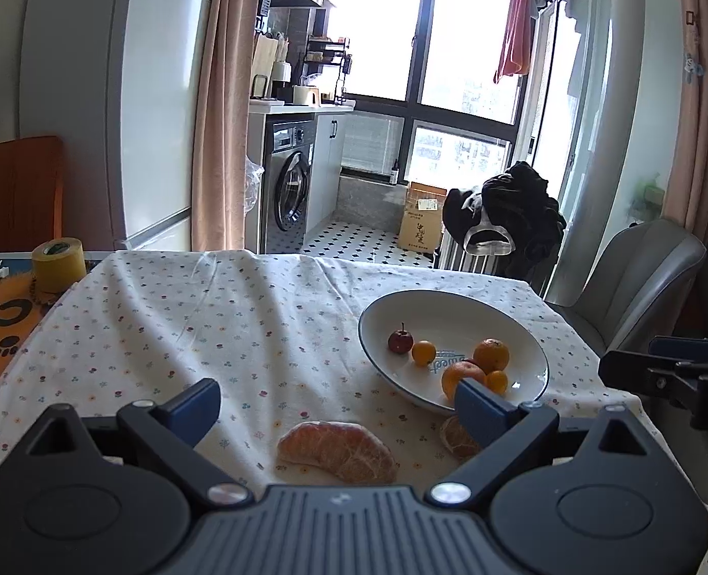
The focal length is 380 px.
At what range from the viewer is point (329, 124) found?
234.4 cm

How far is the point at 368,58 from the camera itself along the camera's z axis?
8.463ft

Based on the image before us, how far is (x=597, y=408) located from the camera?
1.166ft

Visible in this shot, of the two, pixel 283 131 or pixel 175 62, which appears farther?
pixel 283 131

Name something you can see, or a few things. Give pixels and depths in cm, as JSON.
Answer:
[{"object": "tablecloth", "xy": [189, 319], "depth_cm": 40.9}]

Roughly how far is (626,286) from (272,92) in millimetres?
2022

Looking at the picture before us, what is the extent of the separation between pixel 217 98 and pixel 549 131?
179.8cm

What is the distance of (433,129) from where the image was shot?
8.865ft

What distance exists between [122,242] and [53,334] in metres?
0.690

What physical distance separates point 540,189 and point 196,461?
1403 mm

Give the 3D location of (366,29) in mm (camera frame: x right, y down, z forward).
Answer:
(119, -2005, 2474)

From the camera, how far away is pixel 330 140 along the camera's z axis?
8.071 feet

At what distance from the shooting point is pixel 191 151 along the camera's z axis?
111.2 centimetres

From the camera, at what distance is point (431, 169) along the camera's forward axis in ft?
9.359

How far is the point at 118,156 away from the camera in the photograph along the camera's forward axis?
0.802m

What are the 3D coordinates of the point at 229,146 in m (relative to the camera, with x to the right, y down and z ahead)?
(-0.428, -0.494, 1.216)

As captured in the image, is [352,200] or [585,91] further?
[352,200]

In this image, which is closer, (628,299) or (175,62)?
(175,62)
